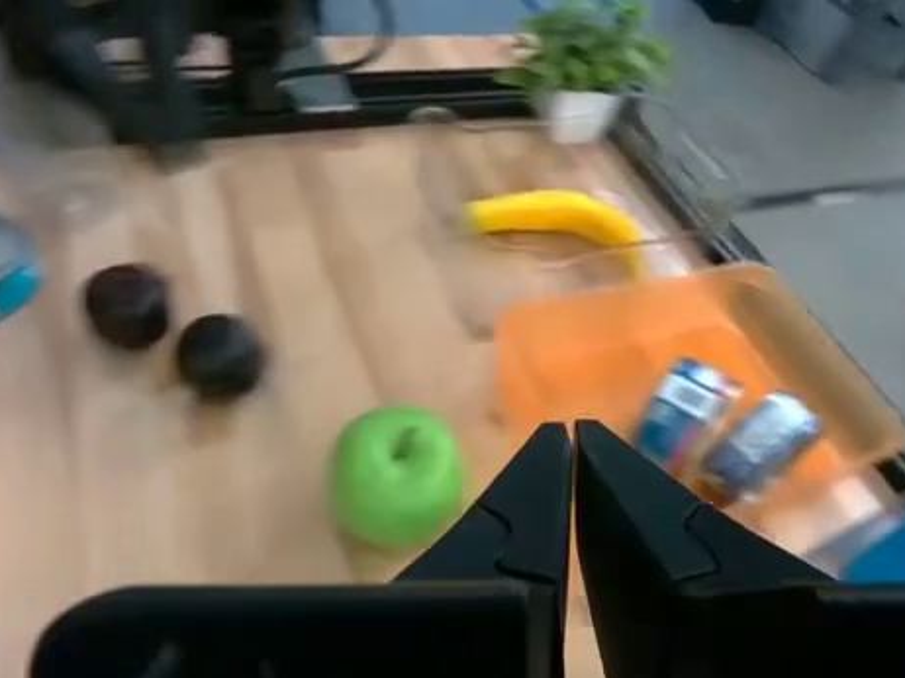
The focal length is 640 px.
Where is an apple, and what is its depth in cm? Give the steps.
Pixel: (396, 451)
Edges: (397, 406), (397, 547)
Span in the image = 547 - 406 = 141 px
Actual span ≈ 7.8 cm
Distance = focal length · actual span / span in the image = 640 · 7.8 / 141 = 35.4 cm
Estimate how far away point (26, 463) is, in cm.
37.4
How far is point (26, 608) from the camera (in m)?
0.328
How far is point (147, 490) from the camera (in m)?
0.379
